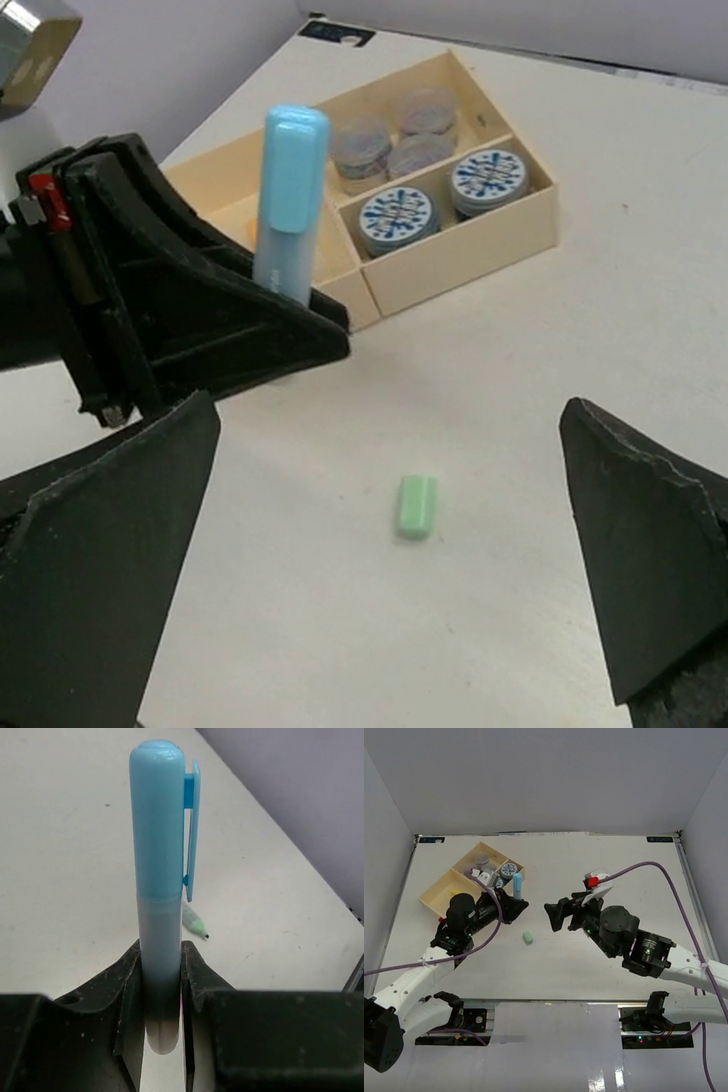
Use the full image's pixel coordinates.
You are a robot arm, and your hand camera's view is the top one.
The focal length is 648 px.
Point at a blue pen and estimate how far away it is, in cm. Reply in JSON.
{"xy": [292, 201], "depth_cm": 24.6}
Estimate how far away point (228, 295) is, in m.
0.251
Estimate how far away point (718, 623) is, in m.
0.074
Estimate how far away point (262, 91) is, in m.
0.781
